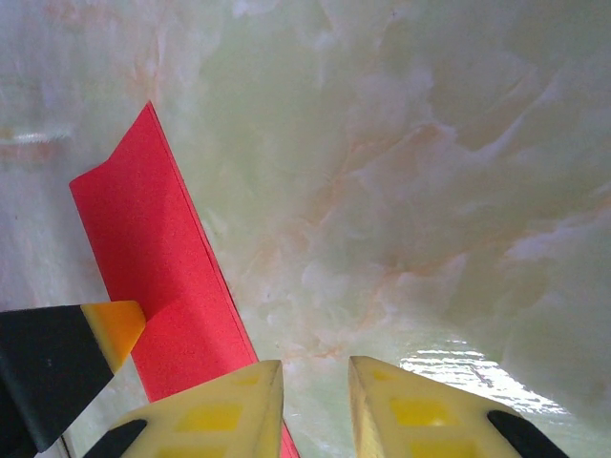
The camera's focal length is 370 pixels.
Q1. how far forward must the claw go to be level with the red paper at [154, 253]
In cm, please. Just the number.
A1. 9.9

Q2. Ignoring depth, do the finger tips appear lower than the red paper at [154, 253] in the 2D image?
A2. yes

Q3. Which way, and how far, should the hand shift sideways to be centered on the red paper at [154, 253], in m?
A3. left by 0.081

